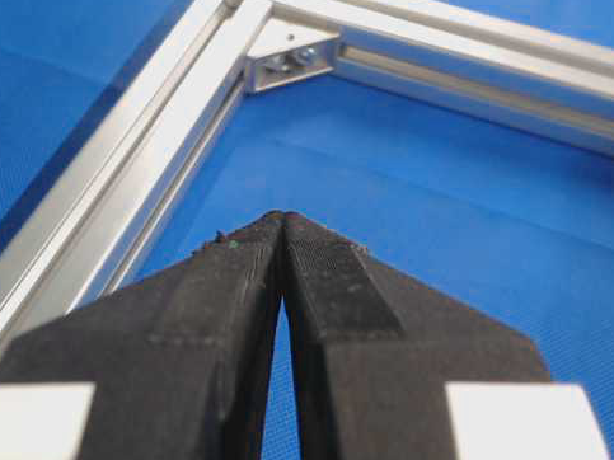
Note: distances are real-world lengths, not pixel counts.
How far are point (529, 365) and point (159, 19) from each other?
0.966 ft

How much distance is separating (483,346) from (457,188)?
0.223m

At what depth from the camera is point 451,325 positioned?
0.083 m

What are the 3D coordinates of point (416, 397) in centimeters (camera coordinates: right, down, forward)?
(0.9, 1.4, 7.0)

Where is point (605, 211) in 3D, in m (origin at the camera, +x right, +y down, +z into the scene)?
(0.108, -0.007, 0.298)

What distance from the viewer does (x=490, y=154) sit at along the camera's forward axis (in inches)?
12.15

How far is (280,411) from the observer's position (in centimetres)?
23.2

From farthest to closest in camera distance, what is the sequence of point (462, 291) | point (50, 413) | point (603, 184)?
point (603, 184) → point (462, 291) → point (50, 413)

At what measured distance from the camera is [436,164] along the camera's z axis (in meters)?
0.302

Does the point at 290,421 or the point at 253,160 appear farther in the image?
the point at 253,160

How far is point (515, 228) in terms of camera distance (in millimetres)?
287

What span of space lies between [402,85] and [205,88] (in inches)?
3.29

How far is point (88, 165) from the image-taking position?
248mm

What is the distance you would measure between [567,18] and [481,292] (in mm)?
165

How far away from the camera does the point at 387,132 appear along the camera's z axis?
309 millimetres

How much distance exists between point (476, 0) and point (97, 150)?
0.202 m

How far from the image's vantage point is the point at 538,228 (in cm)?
28.9

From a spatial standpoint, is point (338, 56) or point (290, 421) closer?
point (290, 421)

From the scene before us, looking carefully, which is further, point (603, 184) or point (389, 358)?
point (603, 184)

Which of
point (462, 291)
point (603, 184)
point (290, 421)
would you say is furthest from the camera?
point (603, 184)

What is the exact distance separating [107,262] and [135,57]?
0.406 ft

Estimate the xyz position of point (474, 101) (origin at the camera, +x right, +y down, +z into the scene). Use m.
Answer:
(0.064, -0.049, 0.312)

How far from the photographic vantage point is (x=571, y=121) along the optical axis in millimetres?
310
